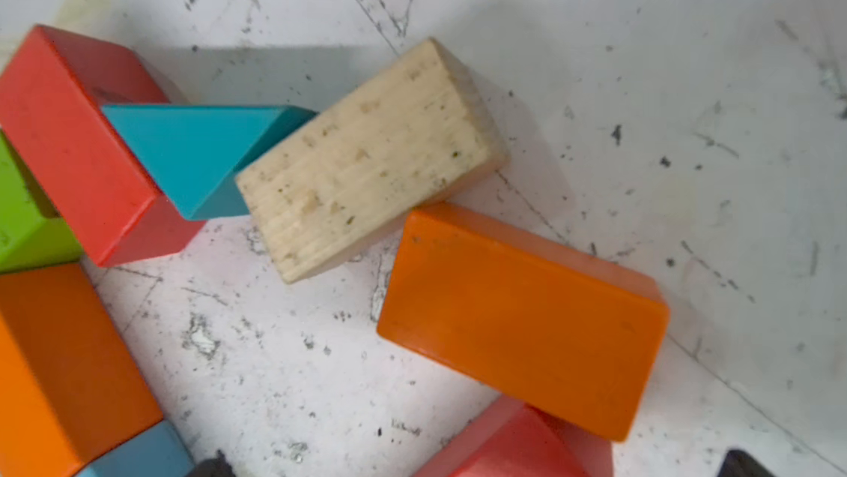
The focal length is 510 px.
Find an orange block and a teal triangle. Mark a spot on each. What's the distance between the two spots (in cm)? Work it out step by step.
Orange block: at (43, 370), depth ≈ 14.7 cm
Teal triangle: at (192, 145), depth ≈ 12.8 cm
Difference in the image plane ≈ 8.0 cm
Depth difference = 14.7 - 12.8 = 1.9 cm
Distance = sqrt(difference in the image plane^2 + depth difference^2) = sqrt(8.0^2 + 1.9^2) = 8.2 cm
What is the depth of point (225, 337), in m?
0.163
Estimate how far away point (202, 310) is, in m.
0.165
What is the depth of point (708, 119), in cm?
12.6
